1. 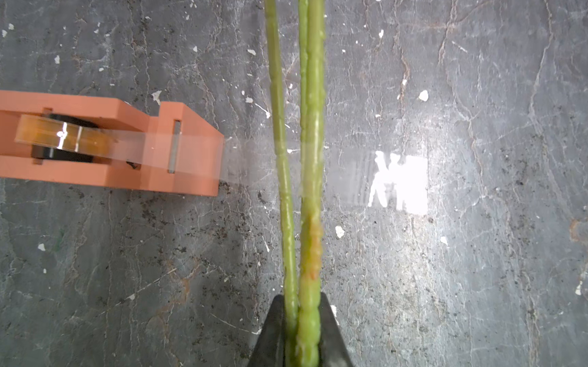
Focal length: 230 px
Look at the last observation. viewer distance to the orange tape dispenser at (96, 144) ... 0.127 m
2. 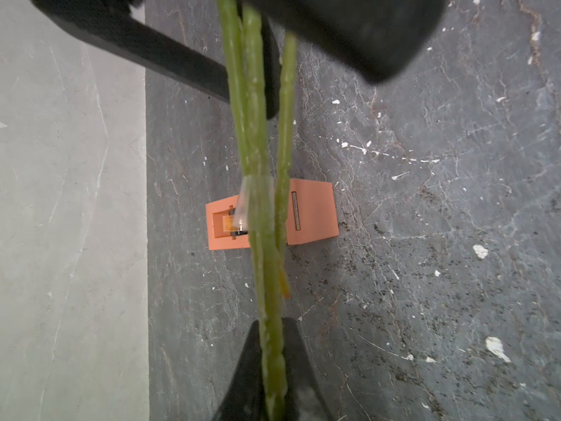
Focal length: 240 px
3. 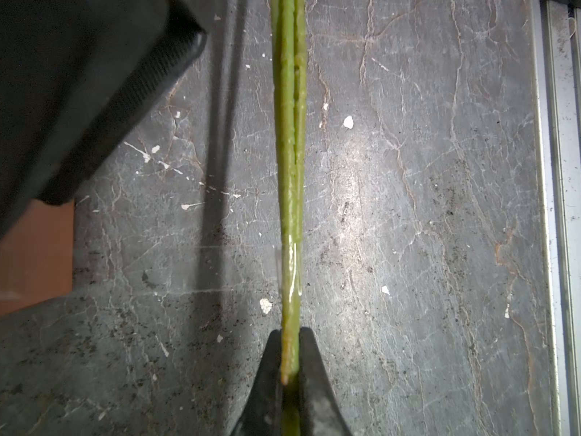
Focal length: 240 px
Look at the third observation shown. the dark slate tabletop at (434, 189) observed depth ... 0.159 m
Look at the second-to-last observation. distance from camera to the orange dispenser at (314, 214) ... 0.183 m
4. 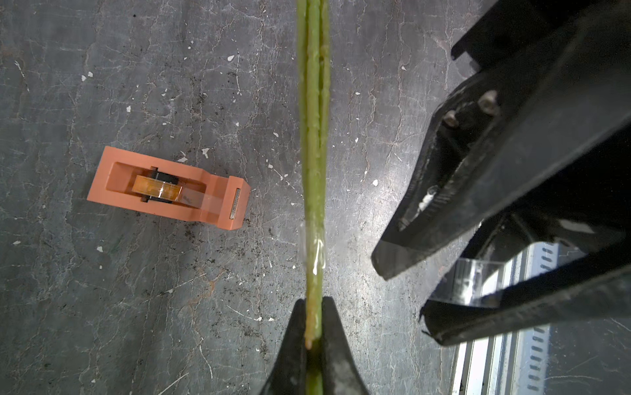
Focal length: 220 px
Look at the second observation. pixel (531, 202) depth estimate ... 0.135 m
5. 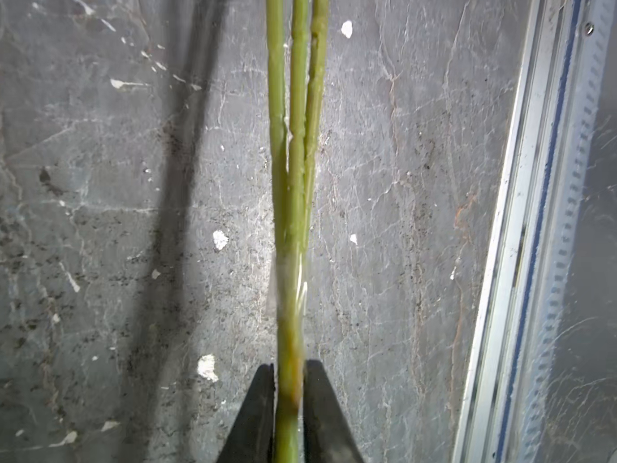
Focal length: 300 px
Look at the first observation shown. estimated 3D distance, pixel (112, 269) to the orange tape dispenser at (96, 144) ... 0.093 m
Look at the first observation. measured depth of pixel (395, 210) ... 0.160 m
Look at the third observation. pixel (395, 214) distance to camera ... 0.152 m
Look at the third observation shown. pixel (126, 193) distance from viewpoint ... 0.124 m
